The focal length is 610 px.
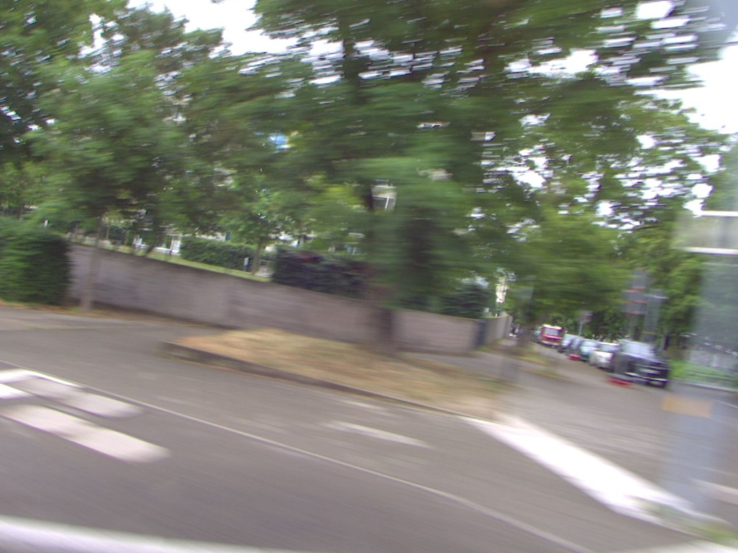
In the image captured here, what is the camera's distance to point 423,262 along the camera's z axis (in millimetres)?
9921

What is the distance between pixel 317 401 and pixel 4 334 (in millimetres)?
5200

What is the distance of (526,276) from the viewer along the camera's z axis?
32.0 feet

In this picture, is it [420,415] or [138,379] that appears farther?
[420,415]

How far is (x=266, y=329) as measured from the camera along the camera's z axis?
13.0 m

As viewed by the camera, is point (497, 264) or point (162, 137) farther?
point (162, 137)

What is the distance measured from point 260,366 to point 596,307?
10.4 meters

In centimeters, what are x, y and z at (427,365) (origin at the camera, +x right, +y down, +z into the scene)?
(108, 164, 1185)

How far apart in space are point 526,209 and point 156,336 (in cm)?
689

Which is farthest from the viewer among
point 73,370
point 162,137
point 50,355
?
point 162,137

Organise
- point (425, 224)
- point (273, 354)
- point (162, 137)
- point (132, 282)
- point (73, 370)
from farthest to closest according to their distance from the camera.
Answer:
point (132, 282) > point (162, 137) > point (273, 354) > point (425, 224) > point (73, 370)

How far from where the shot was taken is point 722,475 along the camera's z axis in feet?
25.5

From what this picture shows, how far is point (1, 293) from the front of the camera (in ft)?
43.0

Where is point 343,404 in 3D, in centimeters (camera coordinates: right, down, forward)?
(-33, 155, 772)

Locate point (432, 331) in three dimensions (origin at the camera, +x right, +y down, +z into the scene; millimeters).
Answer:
(1527, 1313, 15524)

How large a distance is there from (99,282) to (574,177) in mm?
12197

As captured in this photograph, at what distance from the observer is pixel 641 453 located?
7866 millimetres

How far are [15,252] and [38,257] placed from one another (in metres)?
0.48

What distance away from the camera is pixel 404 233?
8.98m

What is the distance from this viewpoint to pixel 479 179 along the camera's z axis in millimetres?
9599

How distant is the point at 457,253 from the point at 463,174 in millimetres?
1151

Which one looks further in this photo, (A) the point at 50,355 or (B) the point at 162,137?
(B) the point at 162,137

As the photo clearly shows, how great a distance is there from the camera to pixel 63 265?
44.7ft
